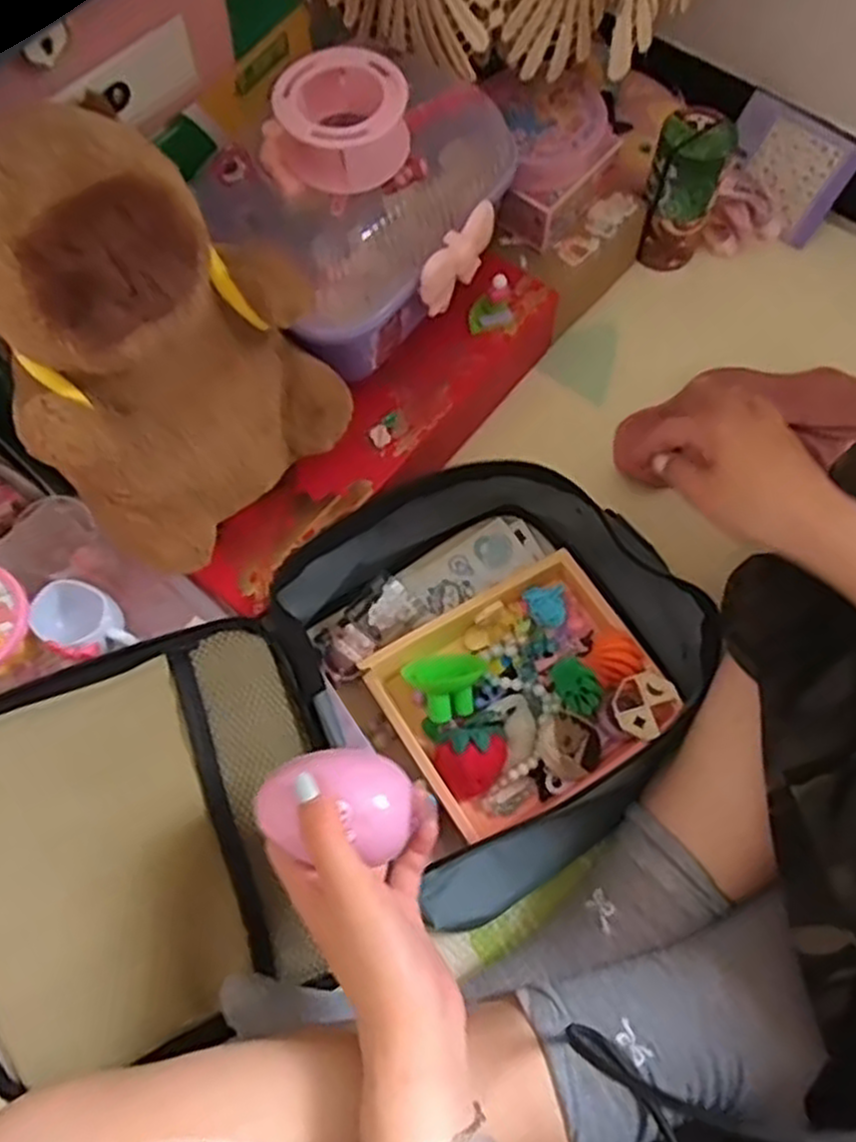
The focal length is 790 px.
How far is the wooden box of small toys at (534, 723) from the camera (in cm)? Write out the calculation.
Edges: (412, 760), (626, 625)
Real size ~ 16.7 cm
Size in pixels = sqrt((626 - 412)**2 + (760 - 625)**2) = 253 px
Depth = focal length * real size / size in pixels = 790 * 16.7 / 253 = 52.1 cm
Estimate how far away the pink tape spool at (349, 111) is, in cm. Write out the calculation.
Edges: (342, 45), (342, 195)
Real size ~ 8.5 cm
Size in pixels = 195 - 45 = 150 px
Depth = focal length * real size / size in pixels = 790 * 8.5 / 150 = 44.8 cm
